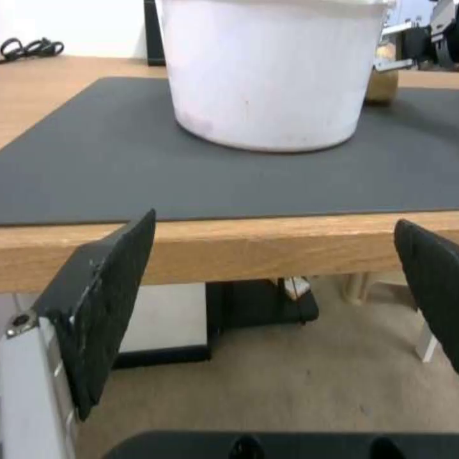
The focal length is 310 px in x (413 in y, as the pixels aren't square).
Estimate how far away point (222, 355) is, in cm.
114.1
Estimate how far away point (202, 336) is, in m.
1.082
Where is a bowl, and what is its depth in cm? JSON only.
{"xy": [269, 69], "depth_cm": 24.2}
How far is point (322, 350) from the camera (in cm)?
118.5
